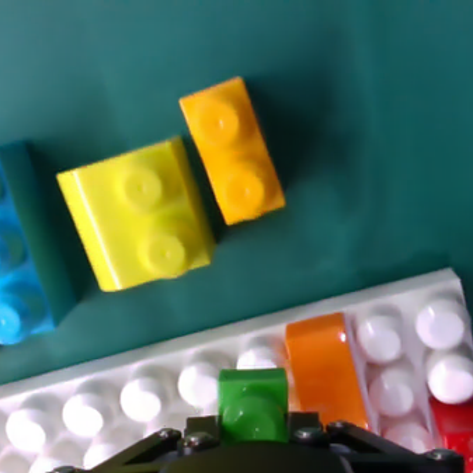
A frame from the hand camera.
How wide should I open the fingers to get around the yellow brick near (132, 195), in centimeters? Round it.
My estimate is 6 centimeters.
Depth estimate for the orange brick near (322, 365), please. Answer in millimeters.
Looks like 323 millimeters.
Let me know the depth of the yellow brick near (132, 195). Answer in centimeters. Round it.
Around 29 centimeters.
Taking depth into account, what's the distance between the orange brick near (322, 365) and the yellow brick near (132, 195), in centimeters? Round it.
Roughly 13 centimeters.
